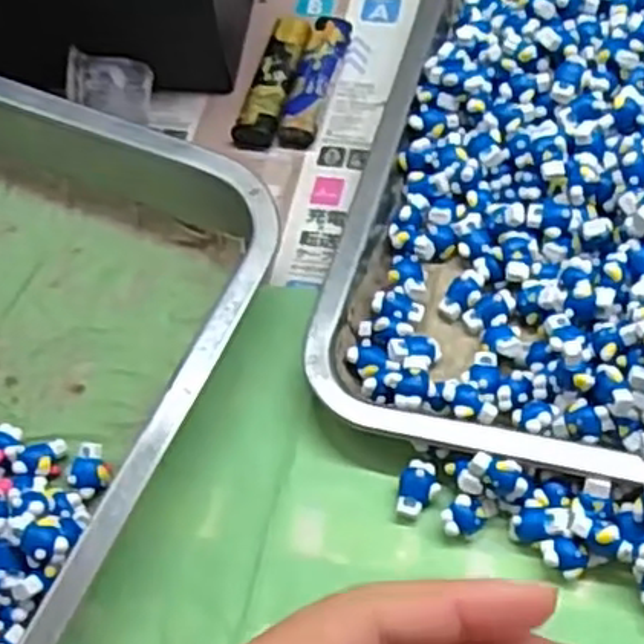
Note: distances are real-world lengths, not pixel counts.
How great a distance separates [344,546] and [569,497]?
87 millimetres

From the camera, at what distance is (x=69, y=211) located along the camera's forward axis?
43.3 centimetres

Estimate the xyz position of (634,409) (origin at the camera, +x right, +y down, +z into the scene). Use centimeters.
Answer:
(11.9, 3.4, 33.4)

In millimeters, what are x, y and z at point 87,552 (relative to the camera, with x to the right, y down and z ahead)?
(-79, 79, 301)

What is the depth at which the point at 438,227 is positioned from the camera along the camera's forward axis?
0.40 metres

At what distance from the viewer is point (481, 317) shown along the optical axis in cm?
37.4

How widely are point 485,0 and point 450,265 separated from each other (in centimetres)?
15.3

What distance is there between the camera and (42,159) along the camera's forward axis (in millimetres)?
425

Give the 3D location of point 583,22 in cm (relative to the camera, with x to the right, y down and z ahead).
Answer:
(12.2, -13.7, 42.6)

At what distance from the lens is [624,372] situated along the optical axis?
1.107 feet

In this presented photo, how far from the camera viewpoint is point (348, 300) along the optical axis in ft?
1.24

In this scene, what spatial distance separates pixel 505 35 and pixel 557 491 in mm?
219

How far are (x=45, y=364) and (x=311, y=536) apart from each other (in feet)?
0.47

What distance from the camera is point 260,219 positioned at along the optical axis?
14.84 inches

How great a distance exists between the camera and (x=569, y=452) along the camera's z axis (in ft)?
1.08

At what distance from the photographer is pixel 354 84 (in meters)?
0.47
